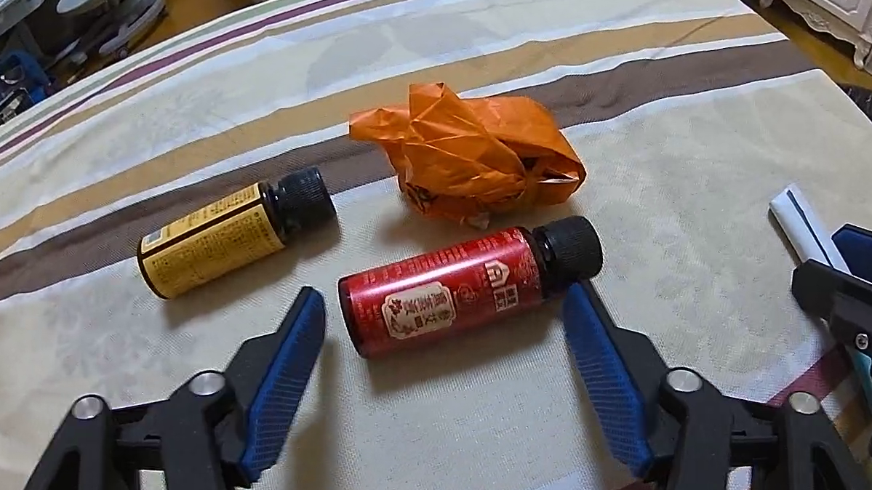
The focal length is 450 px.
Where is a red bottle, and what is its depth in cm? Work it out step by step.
Location: (428, 298)
Endpoints: (461, 244), (485, 324)
Apparent size = √((485 - 461)² + (324 - 244)²) = 84 px
Actual size ≈ 2.2 cm
Depth = focal length · actual size / apparent size = 450 · 2.2 / 84 = 11.8 cm
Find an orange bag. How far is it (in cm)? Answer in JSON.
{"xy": [468, 161], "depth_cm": 11.8}
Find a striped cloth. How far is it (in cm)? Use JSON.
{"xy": [447, 488], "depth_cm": 9.4}
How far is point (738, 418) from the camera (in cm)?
6.4
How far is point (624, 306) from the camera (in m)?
0.122
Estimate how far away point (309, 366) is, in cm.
10.2
